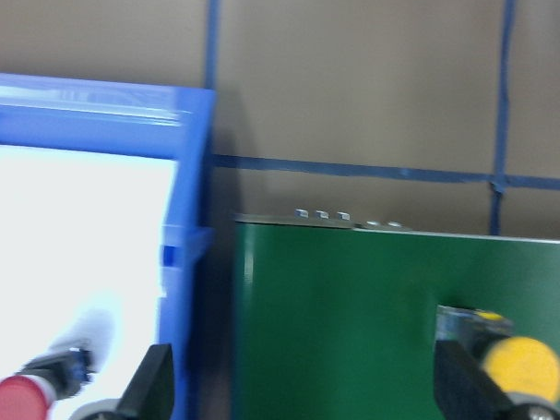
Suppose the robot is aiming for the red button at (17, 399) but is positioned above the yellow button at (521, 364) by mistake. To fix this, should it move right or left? left
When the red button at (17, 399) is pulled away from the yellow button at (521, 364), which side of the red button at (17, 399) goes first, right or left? left
